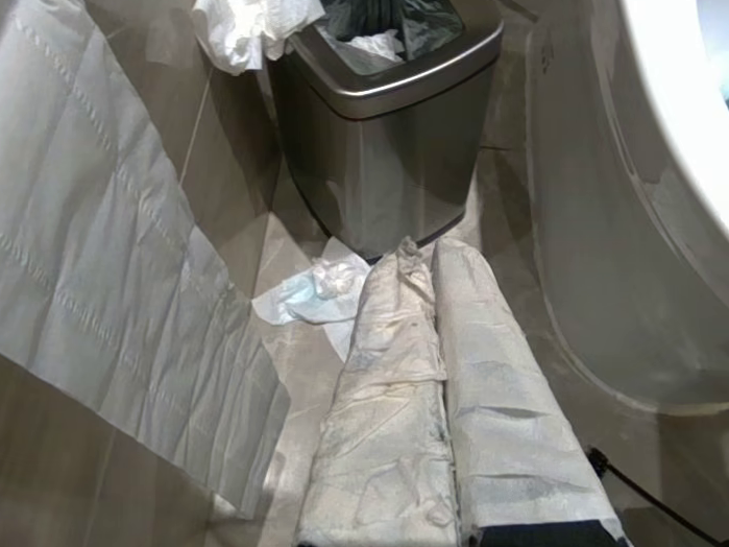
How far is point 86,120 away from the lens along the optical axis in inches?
8.14

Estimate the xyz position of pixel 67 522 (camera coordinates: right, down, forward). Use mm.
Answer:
(-182, 154, 415)

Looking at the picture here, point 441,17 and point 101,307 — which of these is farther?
point 441,17

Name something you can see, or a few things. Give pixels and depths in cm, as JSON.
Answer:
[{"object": "bowl", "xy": [663, 127], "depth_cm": 39.5}]

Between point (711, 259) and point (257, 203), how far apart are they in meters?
0.546

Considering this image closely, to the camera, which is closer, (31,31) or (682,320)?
(31,31)

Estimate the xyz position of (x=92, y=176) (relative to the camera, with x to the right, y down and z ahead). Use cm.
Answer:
(-8.4, -3.0, 21.4)

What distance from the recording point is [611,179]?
0.485 meters

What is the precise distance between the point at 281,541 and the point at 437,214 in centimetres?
39.2

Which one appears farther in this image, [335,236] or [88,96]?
[335,236]

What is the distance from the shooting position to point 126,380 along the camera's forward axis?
10.28 inches

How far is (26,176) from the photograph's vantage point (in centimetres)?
18.3

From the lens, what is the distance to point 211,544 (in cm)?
70.1

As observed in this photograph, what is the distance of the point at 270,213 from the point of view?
881mm

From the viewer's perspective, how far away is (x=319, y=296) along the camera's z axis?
2.672 ft

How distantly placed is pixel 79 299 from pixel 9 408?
6.59 inches

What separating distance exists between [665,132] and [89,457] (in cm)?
40.4

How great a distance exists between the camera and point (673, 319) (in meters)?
0.469
